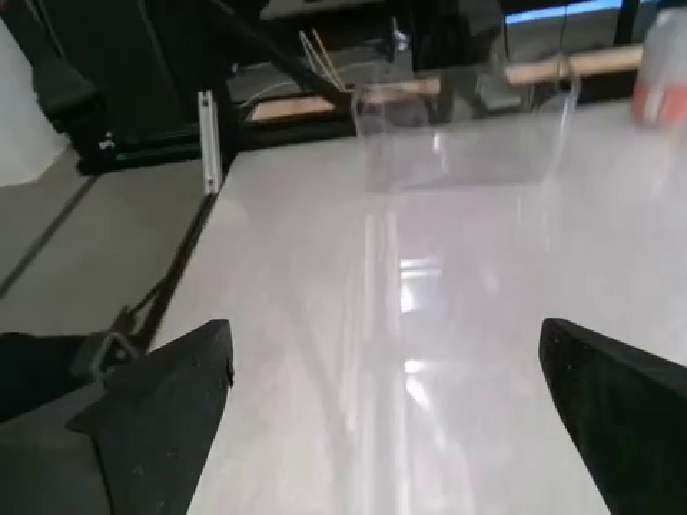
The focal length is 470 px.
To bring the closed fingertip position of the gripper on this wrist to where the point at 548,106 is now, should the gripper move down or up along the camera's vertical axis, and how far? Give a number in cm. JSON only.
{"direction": "up", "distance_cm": 17.8}

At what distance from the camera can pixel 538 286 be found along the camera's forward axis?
43.4 centimetres

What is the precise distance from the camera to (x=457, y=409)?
1.188 feet

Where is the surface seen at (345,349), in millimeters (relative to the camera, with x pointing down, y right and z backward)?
(84, 2, -422)

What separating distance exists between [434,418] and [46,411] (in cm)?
33.3

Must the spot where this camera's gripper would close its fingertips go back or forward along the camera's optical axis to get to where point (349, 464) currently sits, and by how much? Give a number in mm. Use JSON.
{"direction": "forward", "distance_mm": 237}

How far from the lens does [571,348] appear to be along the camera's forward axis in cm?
9.3

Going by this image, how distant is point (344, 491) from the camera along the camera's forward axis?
13.10 inches

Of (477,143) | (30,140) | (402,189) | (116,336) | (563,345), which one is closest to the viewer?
(563,345)

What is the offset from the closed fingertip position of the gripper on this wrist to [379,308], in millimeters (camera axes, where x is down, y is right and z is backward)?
(30, 24, -341)

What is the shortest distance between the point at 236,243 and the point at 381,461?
320 mm

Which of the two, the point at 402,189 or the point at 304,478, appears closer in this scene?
the point at 304,478

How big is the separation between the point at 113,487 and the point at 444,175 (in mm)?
537

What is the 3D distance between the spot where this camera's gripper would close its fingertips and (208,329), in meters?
0.042

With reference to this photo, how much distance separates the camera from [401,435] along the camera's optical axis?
1.164ft

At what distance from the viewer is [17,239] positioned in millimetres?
2191

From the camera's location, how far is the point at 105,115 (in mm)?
751

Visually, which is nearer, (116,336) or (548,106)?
(116,336)

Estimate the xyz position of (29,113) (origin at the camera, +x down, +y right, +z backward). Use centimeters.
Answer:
(-82.1, -179.4, -264.8)

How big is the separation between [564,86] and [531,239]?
0.194 meters

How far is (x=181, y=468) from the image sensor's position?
0.083 metres

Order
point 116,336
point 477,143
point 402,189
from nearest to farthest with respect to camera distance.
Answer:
point 116,336
point 477,143
point 402,189

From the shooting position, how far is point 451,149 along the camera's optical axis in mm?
536

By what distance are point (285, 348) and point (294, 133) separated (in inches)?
15.68

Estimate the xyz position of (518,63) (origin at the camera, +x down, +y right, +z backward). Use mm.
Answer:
(-247, 223, -588)

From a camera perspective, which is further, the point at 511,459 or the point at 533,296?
the point at 533,296

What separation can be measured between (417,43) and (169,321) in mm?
486
